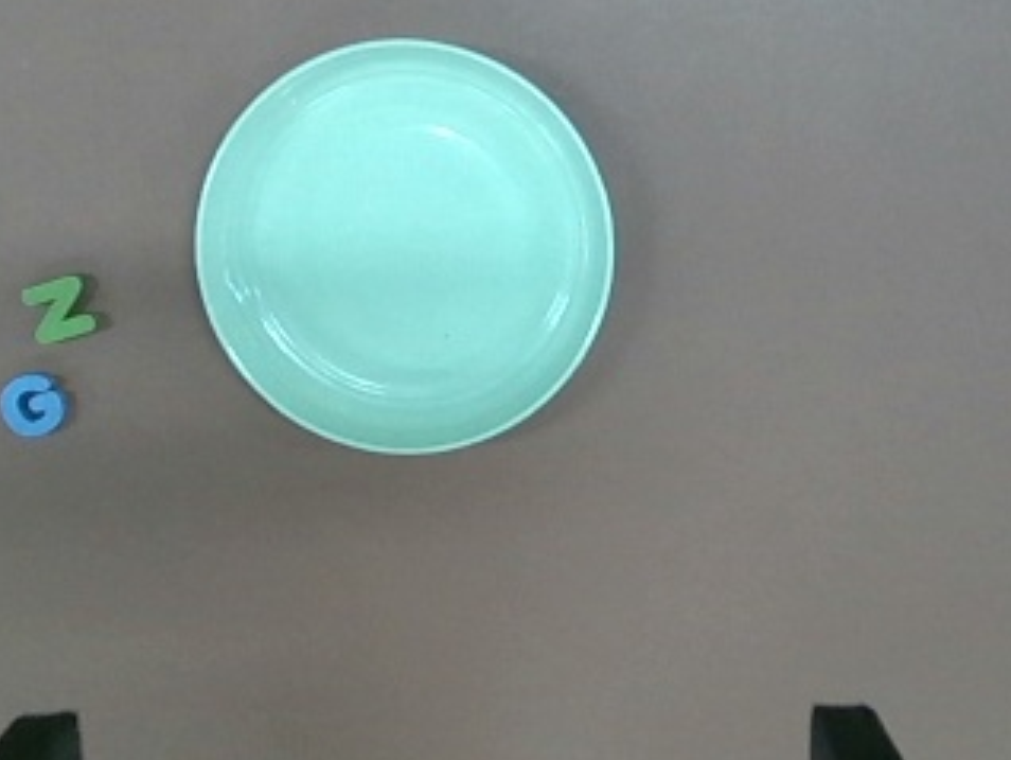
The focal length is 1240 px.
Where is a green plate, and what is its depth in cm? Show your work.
Position in the image: (405, 221)
Edges: (198, 246), (612, 246)
Size in pixels = 612 − 198 = 414 px
True size ≈ 19.6 cm
Depth = focal length × true size ÷ size in pixels = 1240 × 19.6 ÷ 414 = 58.7 cm
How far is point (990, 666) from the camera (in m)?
0.641
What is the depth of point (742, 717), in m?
0.646
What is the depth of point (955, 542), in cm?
63.0
